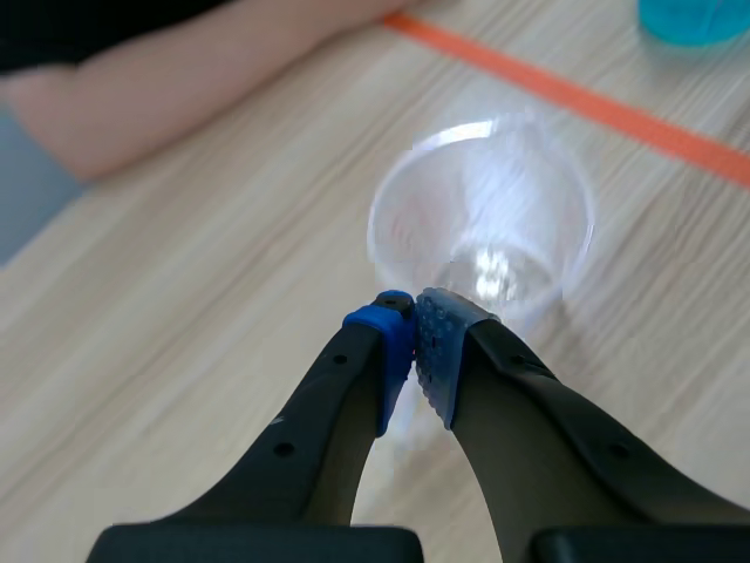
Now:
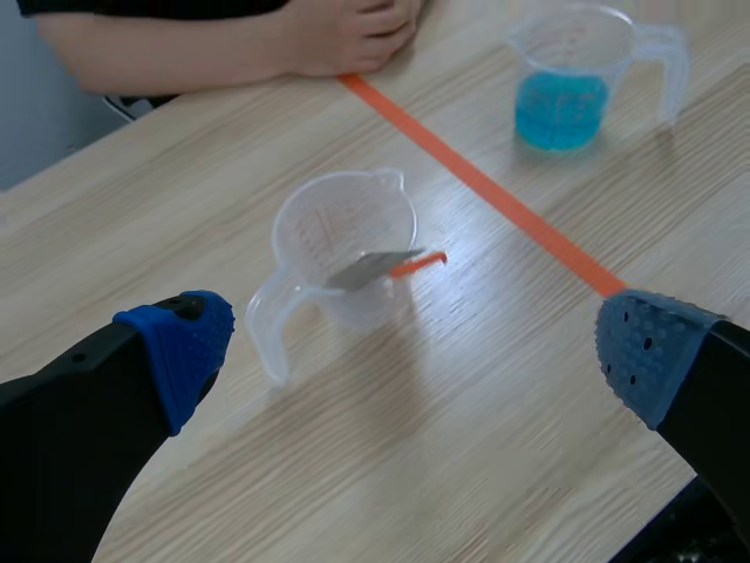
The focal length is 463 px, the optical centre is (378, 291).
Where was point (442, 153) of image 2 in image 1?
[545, 85]
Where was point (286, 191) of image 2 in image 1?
[351, 177]
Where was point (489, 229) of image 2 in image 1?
[643, 173]
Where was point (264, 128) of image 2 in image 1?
[304, 105]
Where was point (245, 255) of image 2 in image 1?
[319, 268]
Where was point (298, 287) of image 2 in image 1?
hidden
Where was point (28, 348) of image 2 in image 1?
[89, 428]
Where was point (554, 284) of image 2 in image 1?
out of view
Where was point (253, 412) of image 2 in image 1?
[379, 480]
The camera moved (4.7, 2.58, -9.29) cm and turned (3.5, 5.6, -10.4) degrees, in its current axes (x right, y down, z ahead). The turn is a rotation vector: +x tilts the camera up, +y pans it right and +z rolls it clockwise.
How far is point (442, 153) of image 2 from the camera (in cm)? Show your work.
Same point in image 1: (545, 85)
Lens distortion: small
Corrected for the turn = (545, 85) rotated by (-3.5, -5.6, 10.4) degrees = (522, 151)
Shift in x = 522 − 442 = 80 px
Pixels from centre = 522 − 378 = 144 px
Depth = (focal length × move right − pixels from centre × move ahead) ÷ shift = (463 × 4.7 − 144 × (-9.29)) ÷ 80 = (2176.1 − (-1337.76)) ÷ 80 = 3513.86 ÷ 80 = 43.9 cm
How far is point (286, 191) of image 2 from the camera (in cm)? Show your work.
Same point in image 1: (351, 177)
Lens distortion: small
Corrected for the turn = (351, 177) rotated by (-3.5, -5.6, 10.4) degrees = (325, 199)
Shift in x = 325 − 286 = 39 px
Pixels from centre = 325 − 378 = -53 px
Depth = (focal length × move right − pixels from centre × move ahead) ÷ shift = (463 × 4.7 − (-53) × (-9.29)) ÷ 39 = (2176.1 − 492.37) ÷ 39 = 1683.73 ÷ 39 = 43.2 cm
